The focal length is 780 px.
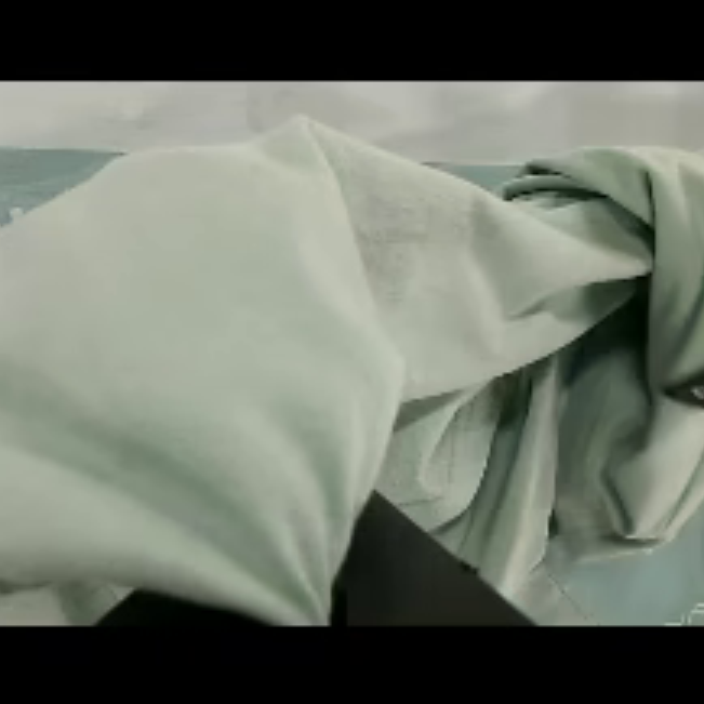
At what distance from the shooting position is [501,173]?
306 millimetres

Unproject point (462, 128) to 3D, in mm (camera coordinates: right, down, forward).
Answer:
(41, -82, 290)

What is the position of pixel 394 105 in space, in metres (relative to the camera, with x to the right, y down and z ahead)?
(0.014, -0.084, 0.268)

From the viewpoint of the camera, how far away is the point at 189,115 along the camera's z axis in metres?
0.222

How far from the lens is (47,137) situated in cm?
19.8

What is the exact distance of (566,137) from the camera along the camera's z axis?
32.9 centimetres

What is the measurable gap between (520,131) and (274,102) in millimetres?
115

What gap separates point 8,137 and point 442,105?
0.152m

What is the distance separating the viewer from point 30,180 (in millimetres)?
197

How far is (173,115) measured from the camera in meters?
0.219

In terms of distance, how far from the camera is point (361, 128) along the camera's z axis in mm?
261

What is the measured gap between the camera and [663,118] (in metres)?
0.371

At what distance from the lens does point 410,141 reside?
274mm

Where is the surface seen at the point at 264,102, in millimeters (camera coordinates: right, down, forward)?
(-27, -76, 236)

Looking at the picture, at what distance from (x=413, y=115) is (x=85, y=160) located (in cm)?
11.9
